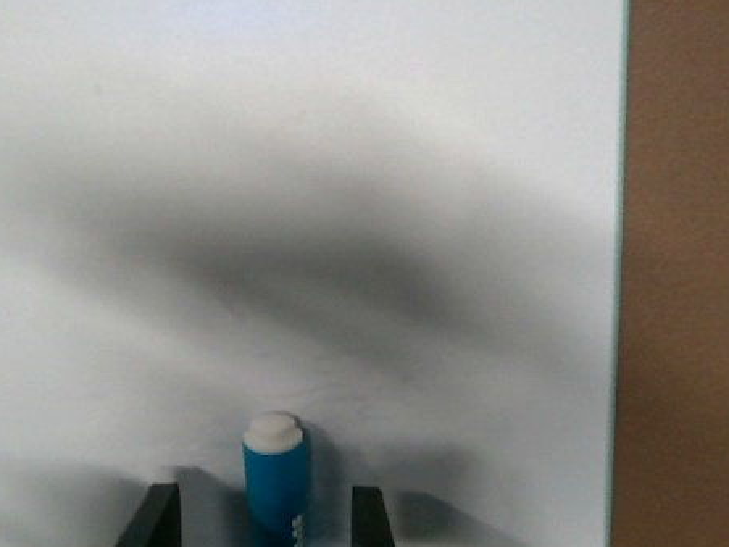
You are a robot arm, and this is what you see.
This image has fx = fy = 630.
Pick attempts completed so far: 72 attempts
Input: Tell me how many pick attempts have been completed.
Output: 72 pick attempts have been completed.
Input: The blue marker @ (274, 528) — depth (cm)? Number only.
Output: 15.3
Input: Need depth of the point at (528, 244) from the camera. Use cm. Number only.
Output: 15.8
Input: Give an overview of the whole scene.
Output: A blue cylindrical object with a white top is at the bottom of the view, between two black gripper fingers. Behind it is a pale whitish surface with soft, blurry shadows across it. A brown surface runs down the right side, beyond the pale surface's greenish edge.
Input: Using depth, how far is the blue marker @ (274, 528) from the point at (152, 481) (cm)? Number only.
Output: 3.9
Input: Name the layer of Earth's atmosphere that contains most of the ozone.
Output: Most of the ozone is in the stratosphere.
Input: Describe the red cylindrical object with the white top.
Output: The cylindrical object with the white top is blue, not red.
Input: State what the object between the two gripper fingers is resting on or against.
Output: It is on the pale, whitish surface.
